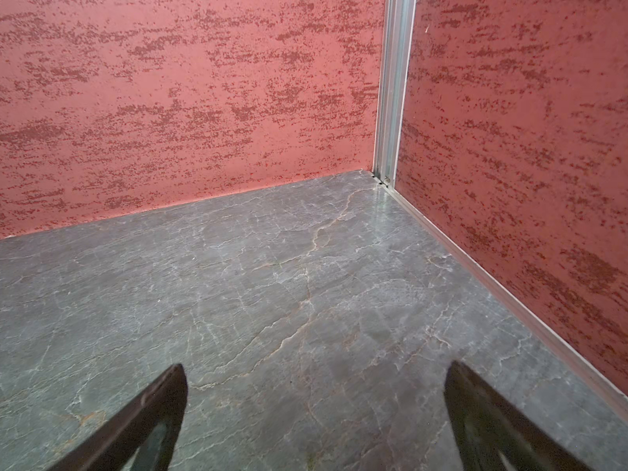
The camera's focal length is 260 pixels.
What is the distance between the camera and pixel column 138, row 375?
Approx. 219 mm.
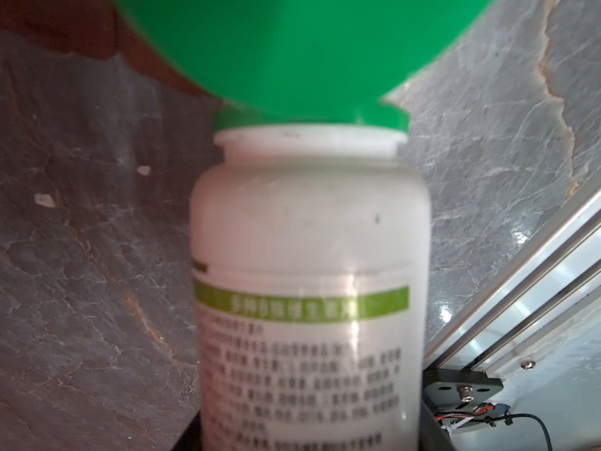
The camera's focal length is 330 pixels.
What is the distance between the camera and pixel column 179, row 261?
Approx. 159 mm.
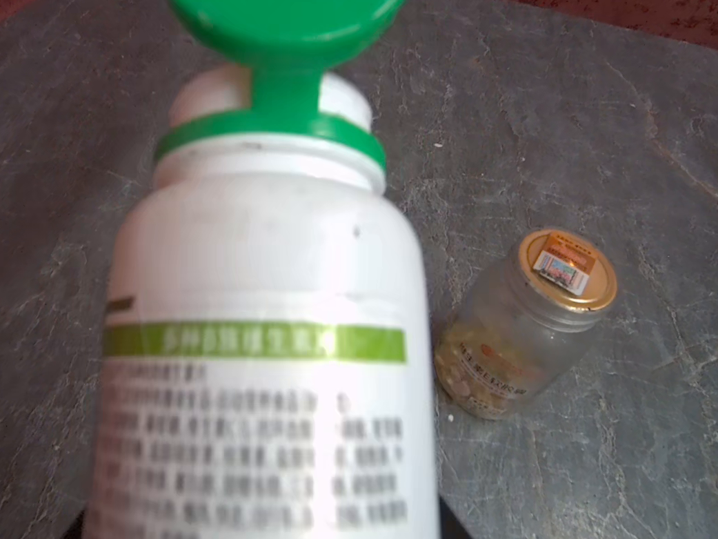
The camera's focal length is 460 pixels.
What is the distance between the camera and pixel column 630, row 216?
Approx. 378 mm.
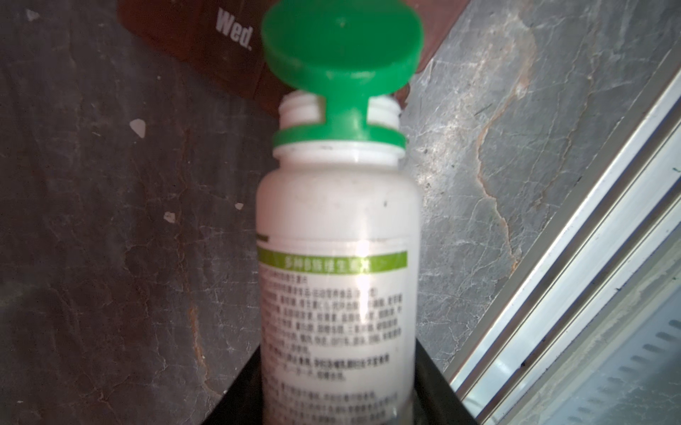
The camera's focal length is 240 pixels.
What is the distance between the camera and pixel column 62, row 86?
Approx. 122 mm.
